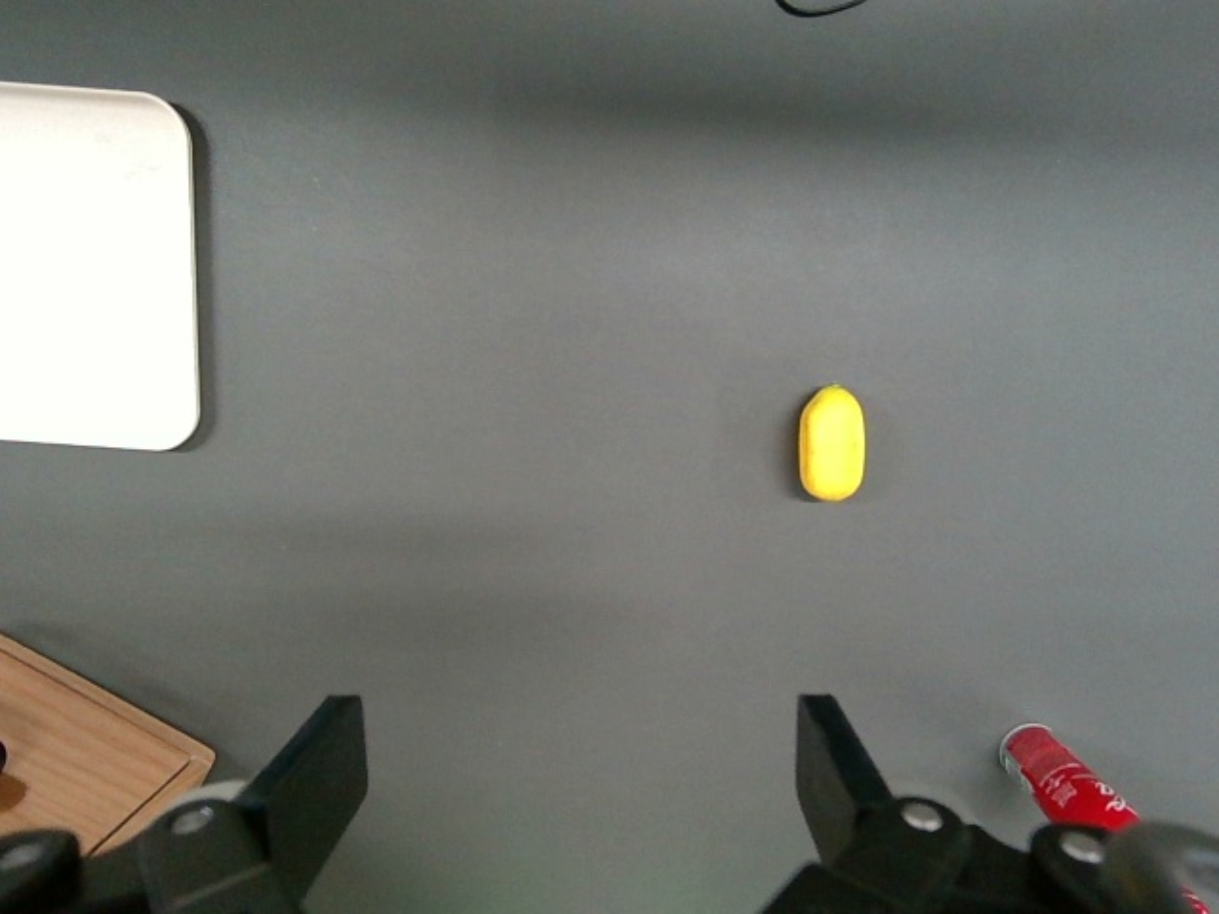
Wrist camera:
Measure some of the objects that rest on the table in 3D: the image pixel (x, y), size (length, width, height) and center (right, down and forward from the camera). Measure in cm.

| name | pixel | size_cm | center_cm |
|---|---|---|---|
| yellow oval object | [831, 435] | [8.1, 4.6, 4.8] | [16.6, -1.3, 55.8] |

